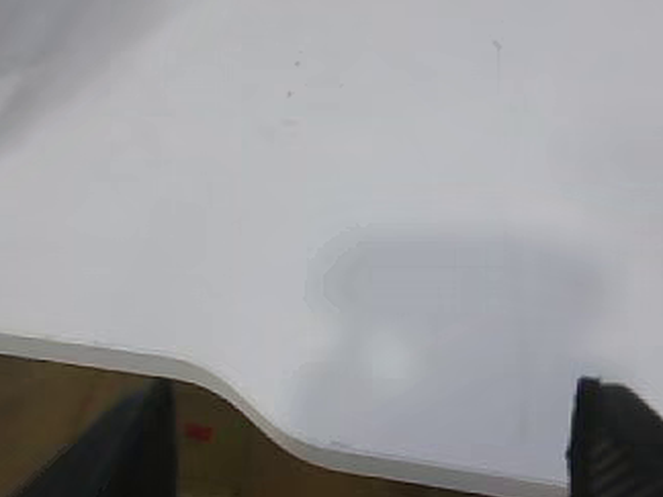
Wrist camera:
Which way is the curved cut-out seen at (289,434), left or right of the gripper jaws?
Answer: Left for the curved cut-out seen at (289,434).
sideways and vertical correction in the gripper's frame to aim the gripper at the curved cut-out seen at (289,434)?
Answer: Move the gripper 23 millimetres to the left and 127 millimetres down.
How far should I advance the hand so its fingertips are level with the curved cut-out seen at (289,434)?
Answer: Looks like 184 millimetres.
